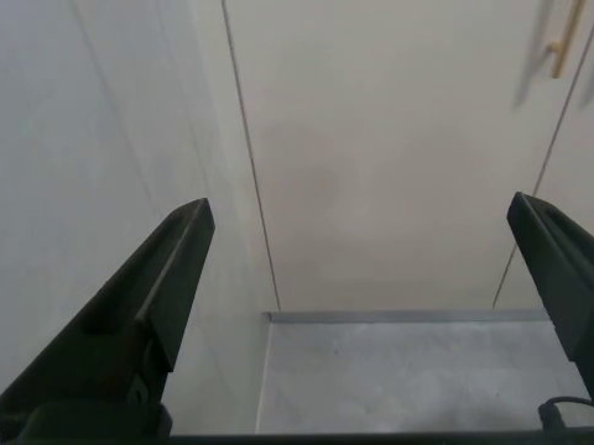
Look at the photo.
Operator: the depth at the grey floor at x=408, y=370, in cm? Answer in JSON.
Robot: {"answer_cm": 76.0}
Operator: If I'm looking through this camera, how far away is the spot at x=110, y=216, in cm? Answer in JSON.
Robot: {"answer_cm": 28.5}
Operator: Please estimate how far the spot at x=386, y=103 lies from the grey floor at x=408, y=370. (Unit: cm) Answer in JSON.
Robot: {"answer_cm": 52.2}
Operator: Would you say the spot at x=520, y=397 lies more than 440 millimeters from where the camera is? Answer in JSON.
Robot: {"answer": true}
